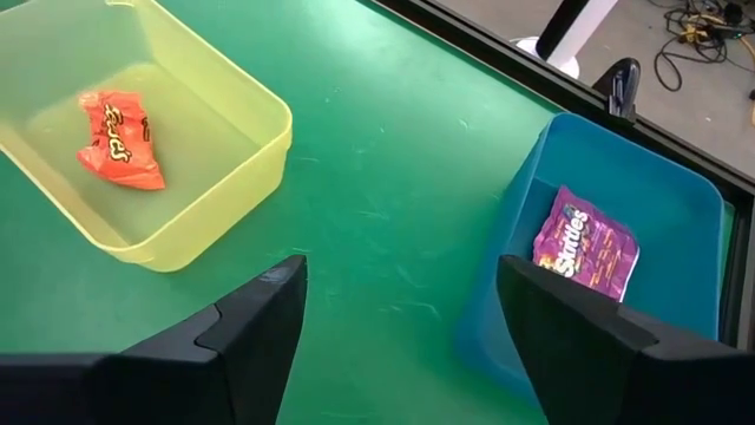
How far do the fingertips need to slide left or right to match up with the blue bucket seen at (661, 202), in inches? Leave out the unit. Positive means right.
7.9
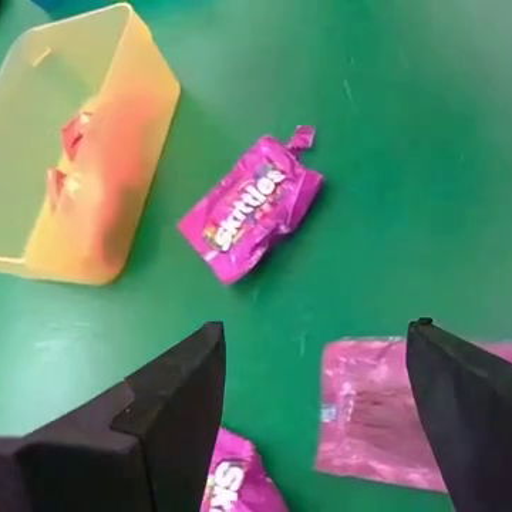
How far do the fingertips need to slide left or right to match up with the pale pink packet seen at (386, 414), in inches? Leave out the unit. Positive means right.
1.5
